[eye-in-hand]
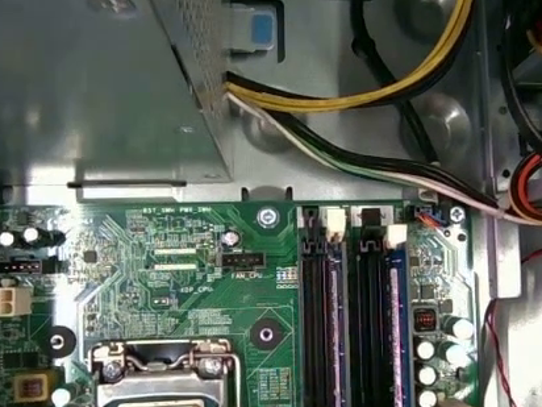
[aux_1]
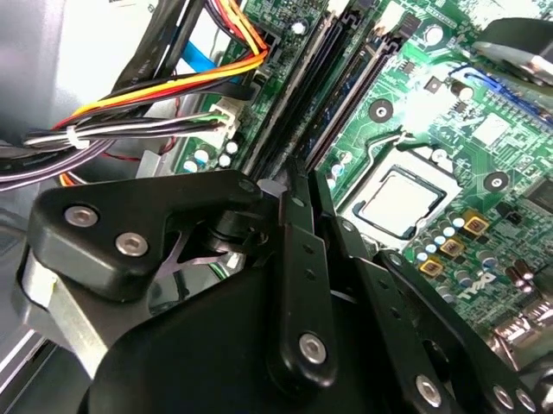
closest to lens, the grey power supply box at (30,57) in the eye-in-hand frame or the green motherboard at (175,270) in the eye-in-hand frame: The grey power supply box
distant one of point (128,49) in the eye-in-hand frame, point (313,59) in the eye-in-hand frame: Point (313,59) in the eye-in-hand frame
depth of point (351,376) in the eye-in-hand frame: 18.2cm
